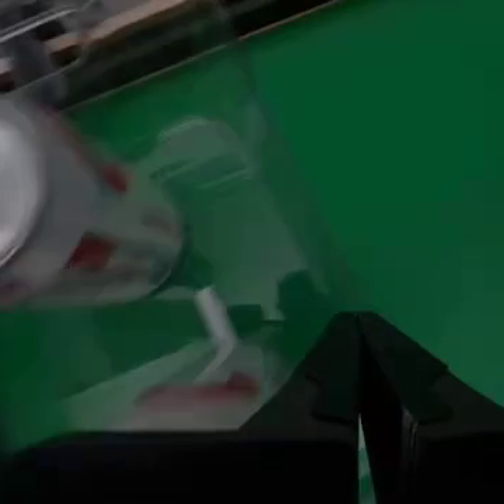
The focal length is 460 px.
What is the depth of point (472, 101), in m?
0.264
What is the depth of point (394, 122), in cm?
26.3
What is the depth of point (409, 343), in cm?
8.6
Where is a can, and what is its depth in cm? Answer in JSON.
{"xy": [4, 223], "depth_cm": 12.5}
